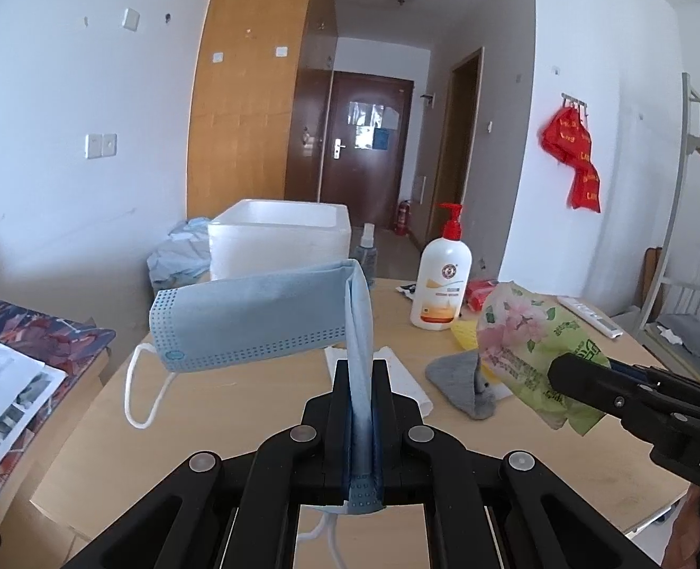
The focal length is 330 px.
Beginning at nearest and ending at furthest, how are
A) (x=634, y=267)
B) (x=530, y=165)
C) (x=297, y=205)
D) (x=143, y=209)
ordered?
(x=297, y=205) < (x=143, y=209) < (x=530, y=165) < (x=634, y=267)

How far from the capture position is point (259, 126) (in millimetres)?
1535

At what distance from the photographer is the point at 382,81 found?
3543 mm

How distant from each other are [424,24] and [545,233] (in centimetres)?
263.7

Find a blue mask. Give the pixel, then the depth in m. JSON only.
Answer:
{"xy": [252, 319], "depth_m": 0.120}

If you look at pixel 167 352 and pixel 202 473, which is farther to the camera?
pixel 167 352

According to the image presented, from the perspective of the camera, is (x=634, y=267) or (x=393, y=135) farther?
(x=393, y=135)

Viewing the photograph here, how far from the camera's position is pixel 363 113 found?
371.5 cm

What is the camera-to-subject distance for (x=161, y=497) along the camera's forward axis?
5.2cm

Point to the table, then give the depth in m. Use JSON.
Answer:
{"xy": [230, 425], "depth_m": 0.286}

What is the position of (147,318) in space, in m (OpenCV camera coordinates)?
(-0.996, 0.165, 1.372)

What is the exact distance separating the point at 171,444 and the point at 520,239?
1.890 meters

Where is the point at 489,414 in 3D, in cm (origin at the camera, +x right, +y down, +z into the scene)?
(15.8, 14.8, 32.5)

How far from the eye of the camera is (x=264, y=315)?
0.395ft

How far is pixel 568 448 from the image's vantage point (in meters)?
0.272

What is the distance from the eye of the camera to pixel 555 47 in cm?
120.8

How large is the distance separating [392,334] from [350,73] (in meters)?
4.072

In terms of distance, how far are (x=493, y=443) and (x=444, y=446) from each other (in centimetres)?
28.1

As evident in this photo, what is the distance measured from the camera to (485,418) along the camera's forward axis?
0.325 meters
